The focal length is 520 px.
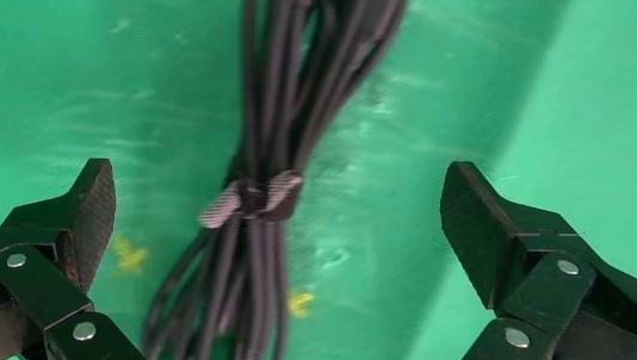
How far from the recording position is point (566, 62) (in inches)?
7.35

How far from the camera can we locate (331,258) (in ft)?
0.661

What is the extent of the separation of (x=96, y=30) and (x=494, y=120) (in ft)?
0.457

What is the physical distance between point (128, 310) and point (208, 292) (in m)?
0.037

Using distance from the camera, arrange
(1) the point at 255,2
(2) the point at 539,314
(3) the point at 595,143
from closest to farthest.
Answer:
(2) the point at 539,314 < (1) the point at 255,2 < (3) the point at 595,143

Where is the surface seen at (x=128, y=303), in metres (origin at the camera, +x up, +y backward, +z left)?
(-0.047, -0.194, 0.073)

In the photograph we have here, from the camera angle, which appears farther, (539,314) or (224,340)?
(224,340)

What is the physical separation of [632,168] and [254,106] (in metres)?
0.143

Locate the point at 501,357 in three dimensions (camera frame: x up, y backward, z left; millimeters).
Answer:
(-27, -86, -28)

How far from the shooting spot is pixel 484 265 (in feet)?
0.451

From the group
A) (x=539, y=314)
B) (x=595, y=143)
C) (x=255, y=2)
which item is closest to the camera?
(x=539, y=314)

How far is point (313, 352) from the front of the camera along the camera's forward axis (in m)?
0.216

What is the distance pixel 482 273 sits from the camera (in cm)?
13.9

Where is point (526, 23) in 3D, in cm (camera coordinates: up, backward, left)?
(5.3, -18.0, -6.9)

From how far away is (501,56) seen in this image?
0.599ft

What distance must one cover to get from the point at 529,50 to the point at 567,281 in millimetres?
102

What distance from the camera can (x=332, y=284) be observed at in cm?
20.5

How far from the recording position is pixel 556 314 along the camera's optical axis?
0.098m

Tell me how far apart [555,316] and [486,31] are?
0.110 metres

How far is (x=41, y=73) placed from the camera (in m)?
0.159

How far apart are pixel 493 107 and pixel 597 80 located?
3.7 cm
